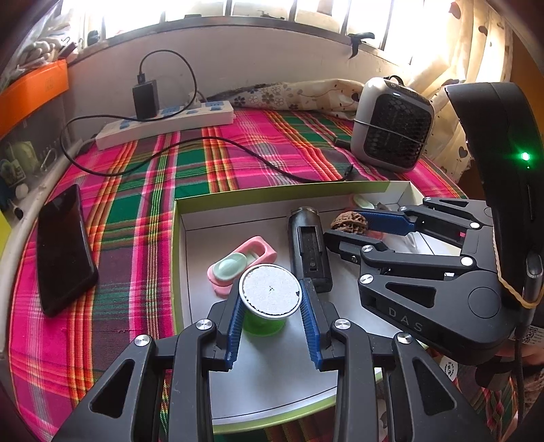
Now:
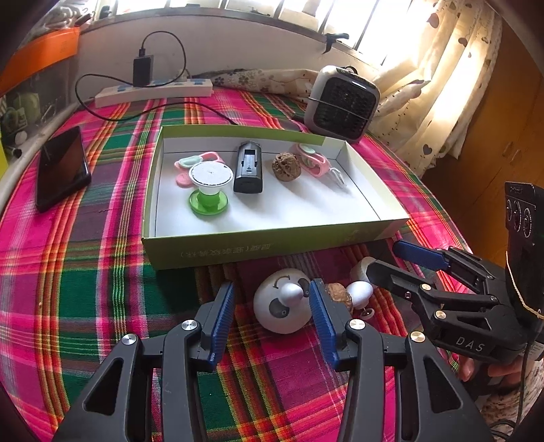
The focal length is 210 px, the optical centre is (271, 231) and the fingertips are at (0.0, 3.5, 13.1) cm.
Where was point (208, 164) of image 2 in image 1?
[260, 271]
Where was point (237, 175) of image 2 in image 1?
[298, 275]
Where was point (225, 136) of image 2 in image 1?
[266, 201]
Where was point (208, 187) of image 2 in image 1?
[269, 317]
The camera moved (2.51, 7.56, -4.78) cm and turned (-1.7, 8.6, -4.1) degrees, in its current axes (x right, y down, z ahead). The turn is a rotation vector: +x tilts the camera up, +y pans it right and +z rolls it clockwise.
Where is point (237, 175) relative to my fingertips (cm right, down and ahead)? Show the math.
Match in image 1: (298, 275)
Lens distortion: small
Without the rotation = (298, 275) rotated by (1.7, -8.6, 4.1) degrees = (263, 269)
Shift in y = 269 - 175 = 94 px
Pixels from centre = 269 - 231 = 38 px
Depth = (focal length * move down - pixels from centre * move ahead) / shift = (210 * 7.56 - 38 * (-4.78)) / 94 = (1587.6 - (-181.64)) / 94 = 1769.24 / 94 = 18.8 cm
Right of the camera ≈ -3.2 cm
Down from the camera ≈ -5.1 cm
Offset = (right, down, depth) - fingertips = (-3.2, -5.1, 18.8) - (0.0, 3.5, 13.1) = (-3.2, -8.6, 5.7) cm
Between the fingers? no
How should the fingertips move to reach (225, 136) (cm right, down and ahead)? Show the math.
Match in image 1: (266, 201)
Lens distortion: too large to triangulate
Depth ≈ 21.1 cm
Right of the camera ≈ -5.1 cm
Down from the camera ≈ -10.5 cm
Offset = (right, down, depth) - fingertips = (-5.1, -10.5, 21.1) - (0.0, 3.5, 13.1) = (-5.1, -14.0, 8.0) cm
Between the fingers? no
